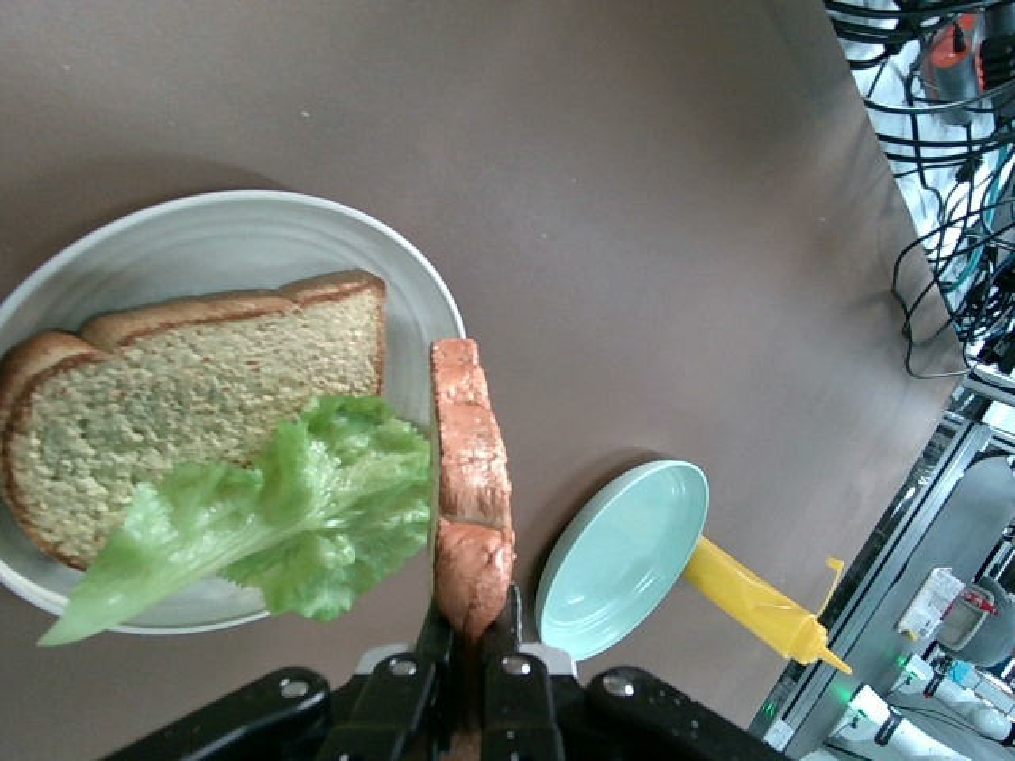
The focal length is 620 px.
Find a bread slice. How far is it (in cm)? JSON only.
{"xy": [167, 384], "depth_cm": 22.6}
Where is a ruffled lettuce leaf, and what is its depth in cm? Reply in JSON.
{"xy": [311, 523], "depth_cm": 26.6}
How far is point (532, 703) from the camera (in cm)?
10.2
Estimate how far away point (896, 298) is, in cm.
72.3
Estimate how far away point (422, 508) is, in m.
0.314
